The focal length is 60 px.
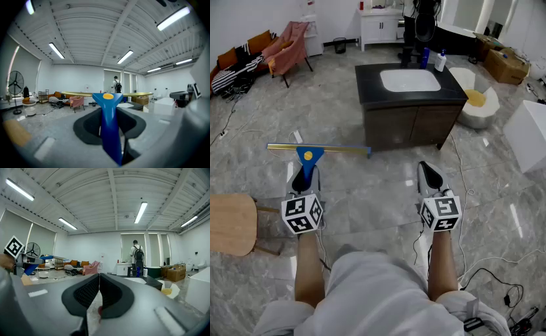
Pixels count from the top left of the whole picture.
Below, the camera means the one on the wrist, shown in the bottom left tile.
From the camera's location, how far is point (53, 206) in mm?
1174

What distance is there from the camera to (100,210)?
1682 mm

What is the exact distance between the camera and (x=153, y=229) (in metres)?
2.55

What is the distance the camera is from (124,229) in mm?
2829

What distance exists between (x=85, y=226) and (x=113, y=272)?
9.184 ft

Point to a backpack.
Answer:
(136, 256)

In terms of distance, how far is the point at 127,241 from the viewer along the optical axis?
301.8 cm

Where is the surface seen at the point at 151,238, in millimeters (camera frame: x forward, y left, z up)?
(2783, -2649, 702)

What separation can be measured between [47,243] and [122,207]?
3.89 metres

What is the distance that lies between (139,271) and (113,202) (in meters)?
1.74

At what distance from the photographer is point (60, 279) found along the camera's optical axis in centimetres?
179.9

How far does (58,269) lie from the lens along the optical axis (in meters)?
2.64

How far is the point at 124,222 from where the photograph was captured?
2.45 metres

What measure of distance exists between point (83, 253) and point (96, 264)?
137.8cm

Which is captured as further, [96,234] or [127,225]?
[96,234]

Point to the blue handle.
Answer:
(29, 271)

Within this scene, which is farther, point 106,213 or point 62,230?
point 62,230

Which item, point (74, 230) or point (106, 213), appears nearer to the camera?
point (106, 213)

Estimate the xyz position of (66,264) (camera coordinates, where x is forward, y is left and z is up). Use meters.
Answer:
(2.989, 2.207, -0.780)
